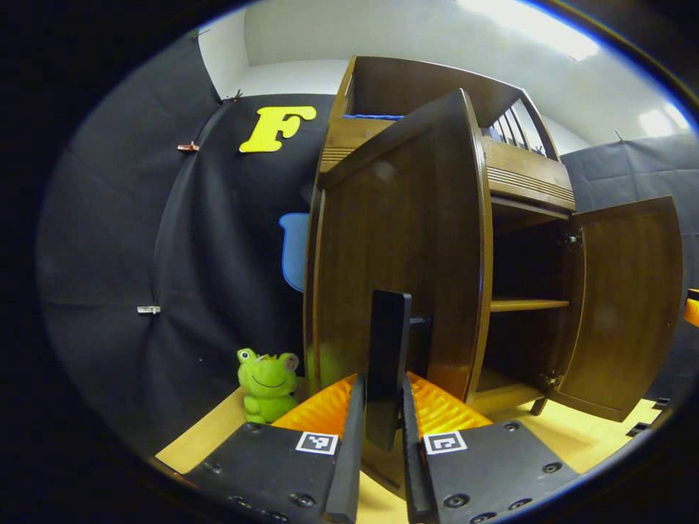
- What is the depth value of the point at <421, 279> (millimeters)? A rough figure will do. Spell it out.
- one hundred sixty-three millimetres
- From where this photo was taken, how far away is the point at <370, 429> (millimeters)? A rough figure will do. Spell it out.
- one hundred sixteen millimetres
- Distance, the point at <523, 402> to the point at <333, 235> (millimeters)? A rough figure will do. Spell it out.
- five hundred eighty-four millimetres
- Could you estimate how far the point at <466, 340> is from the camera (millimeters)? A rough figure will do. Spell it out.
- one hundred twenty-two millimetres
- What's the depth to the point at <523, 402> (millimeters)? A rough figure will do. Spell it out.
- three hundred twenty-five millimetres
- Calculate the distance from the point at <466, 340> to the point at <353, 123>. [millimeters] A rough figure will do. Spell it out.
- four hundred fifty millimetres
